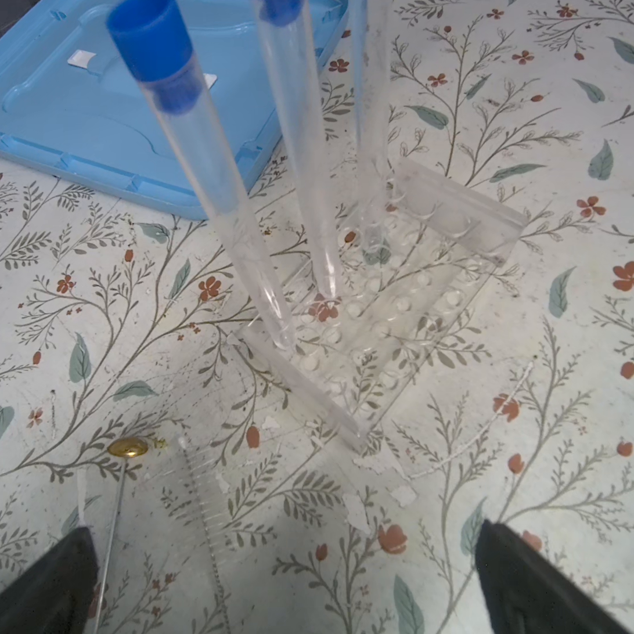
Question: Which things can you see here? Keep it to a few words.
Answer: Clear tubes, clear rack, blue tray, gold-tipped stick

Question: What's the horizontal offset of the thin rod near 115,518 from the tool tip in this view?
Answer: About 8.5 cm to the left, I think.

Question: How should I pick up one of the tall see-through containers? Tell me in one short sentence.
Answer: Grip it gently around the middle and lift it straight up out of its holder.

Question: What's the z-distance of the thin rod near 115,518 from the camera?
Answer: Close to 19.7 cm.

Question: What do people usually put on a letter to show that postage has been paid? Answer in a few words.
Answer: A postage stamp

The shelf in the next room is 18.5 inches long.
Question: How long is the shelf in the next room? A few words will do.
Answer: 18.5 inches

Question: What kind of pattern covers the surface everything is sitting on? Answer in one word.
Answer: Floral

